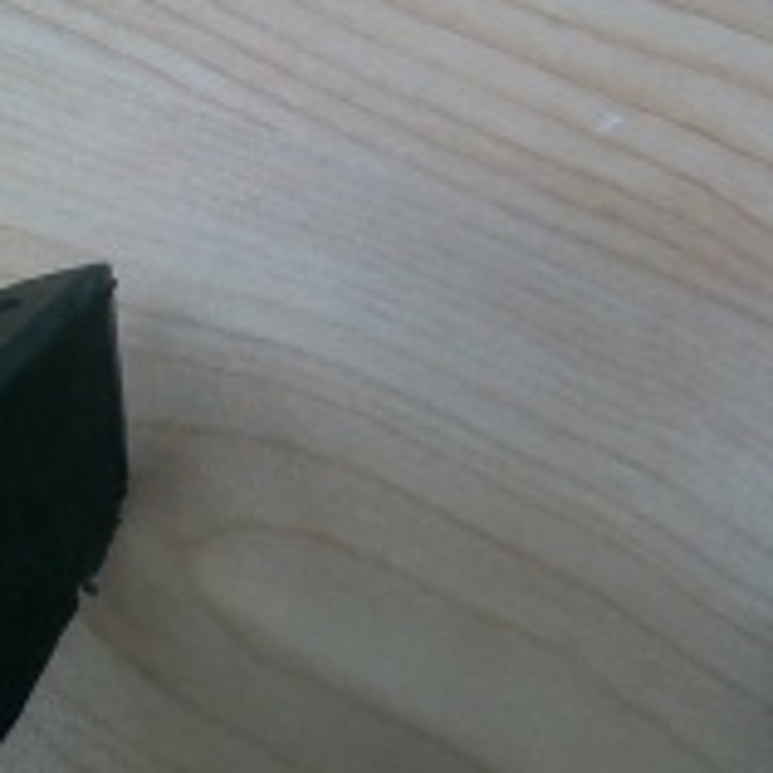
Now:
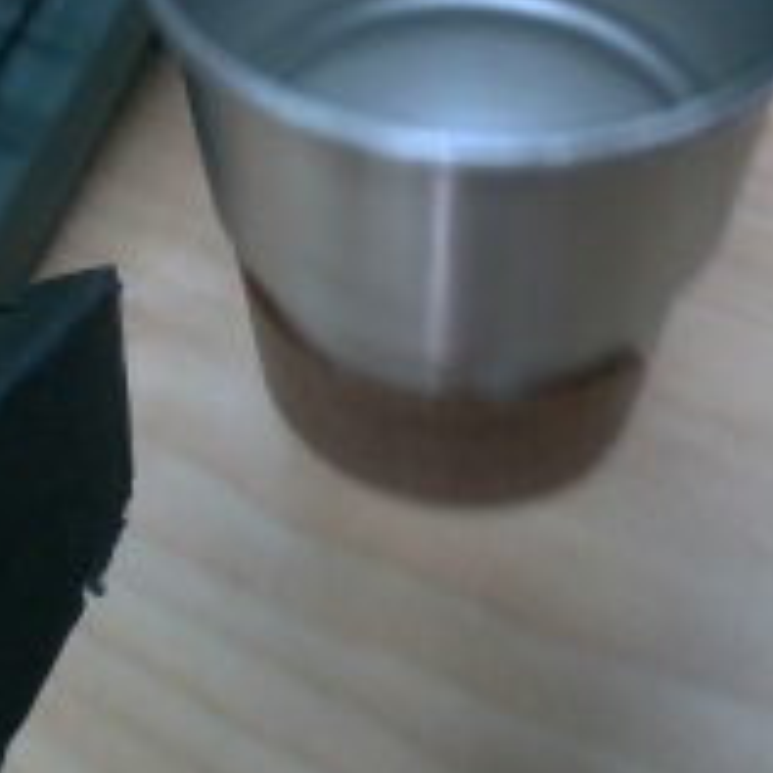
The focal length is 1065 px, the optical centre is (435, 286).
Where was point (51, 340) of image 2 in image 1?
on the gripper
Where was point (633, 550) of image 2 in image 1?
out of view
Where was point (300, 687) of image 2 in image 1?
out of view
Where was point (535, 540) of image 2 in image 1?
out of view
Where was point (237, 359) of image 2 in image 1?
out of view
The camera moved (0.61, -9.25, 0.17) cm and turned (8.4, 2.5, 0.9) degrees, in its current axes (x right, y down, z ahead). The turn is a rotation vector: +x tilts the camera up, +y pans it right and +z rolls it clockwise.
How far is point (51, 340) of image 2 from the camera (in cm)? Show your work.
In image 1: it moves with the camera, so can't triangulate
Depth ≈ 7.7 cm
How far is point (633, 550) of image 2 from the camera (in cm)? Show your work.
In image 1: out of view, so can't triangulate
Depth ≈ 16.0 cm
